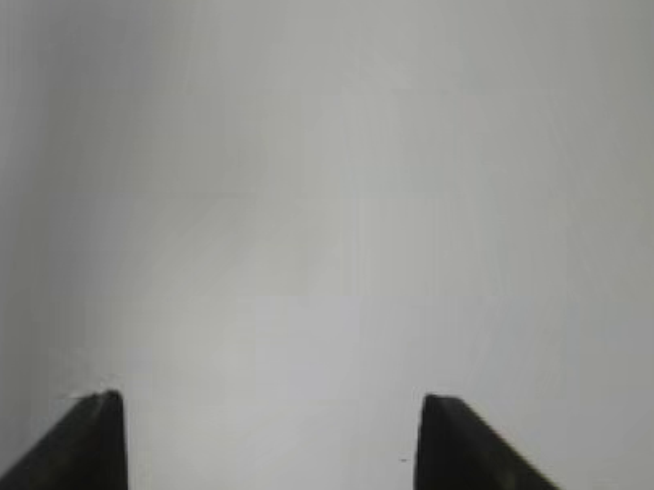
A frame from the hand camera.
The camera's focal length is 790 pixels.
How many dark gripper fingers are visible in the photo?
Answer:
Two dark gripper fingers are visible.
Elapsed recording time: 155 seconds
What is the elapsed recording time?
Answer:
155 seconds
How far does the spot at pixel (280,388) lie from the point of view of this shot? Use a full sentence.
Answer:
The spot at pixel (280,388) has a depth from the camera of 0.333 metres.
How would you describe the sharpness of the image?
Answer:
The image is soft and low in detail, with a somewhat blurry appearance.
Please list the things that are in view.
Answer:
The view contains a plain pale grey surface, a pair of black gripper fingers at the lower edge, and a few tiny marks on the surface.
